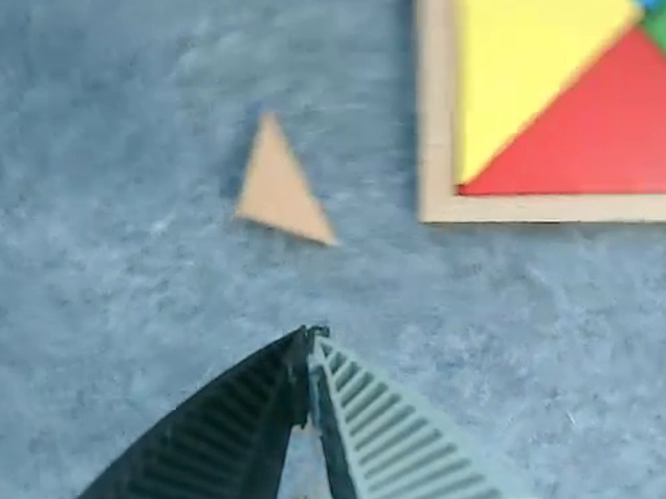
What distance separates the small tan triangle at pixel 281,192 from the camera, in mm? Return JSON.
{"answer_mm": 198}
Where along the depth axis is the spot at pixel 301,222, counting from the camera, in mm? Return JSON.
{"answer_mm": 201}
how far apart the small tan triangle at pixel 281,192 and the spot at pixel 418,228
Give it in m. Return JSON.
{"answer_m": 0.047}
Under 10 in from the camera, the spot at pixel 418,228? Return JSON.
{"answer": true}
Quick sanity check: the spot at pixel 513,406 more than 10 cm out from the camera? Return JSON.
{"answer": true}
